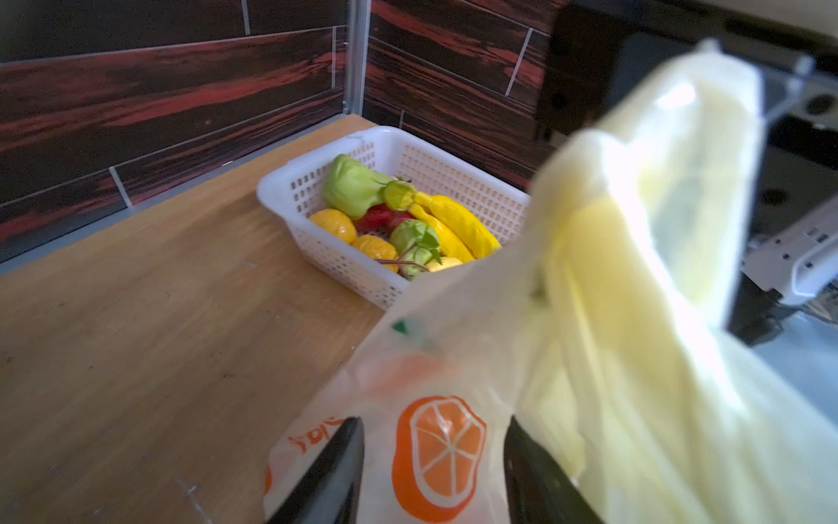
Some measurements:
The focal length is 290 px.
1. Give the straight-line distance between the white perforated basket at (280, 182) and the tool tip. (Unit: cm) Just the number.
31
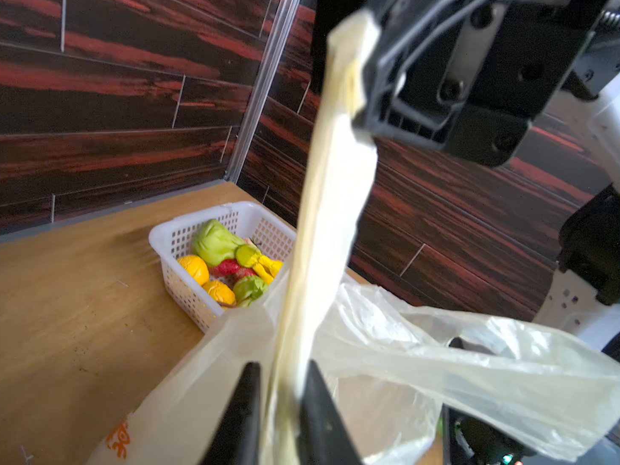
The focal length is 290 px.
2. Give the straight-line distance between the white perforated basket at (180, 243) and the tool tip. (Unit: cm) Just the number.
42
